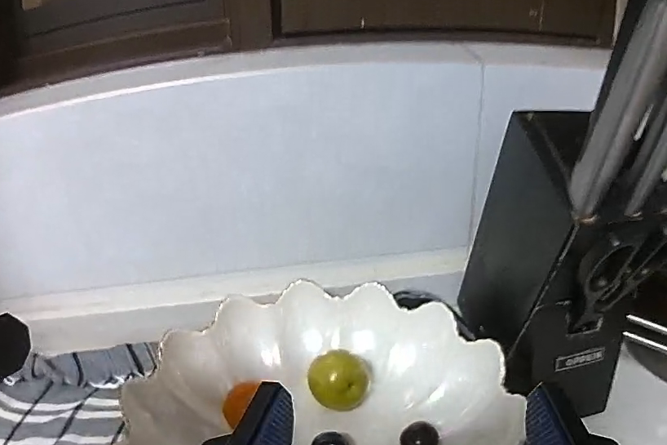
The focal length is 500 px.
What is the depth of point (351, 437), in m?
0.368
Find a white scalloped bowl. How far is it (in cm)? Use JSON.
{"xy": [426, 373], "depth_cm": 39.8}
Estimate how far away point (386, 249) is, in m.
0.495
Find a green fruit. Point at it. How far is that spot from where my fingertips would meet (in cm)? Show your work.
Where the fingertips would meet: at (413, 394), depth ≈ 12.9 cm
Green fruit: at (336, 377), depth ≈ 37.1 cm
Forward = object depth - fingertip depth = 37.1 - 12.9 = 24.2 cm
Right of the fingertips ≈ -5.7 cm
Down from the fingertips ≈ 5.5 cm
Straight-line distance = √(forward² + right² + down²) = √(24.2² + (-5.7)² + 5.5²) = 25.5 cm
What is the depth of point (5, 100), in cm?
34.8
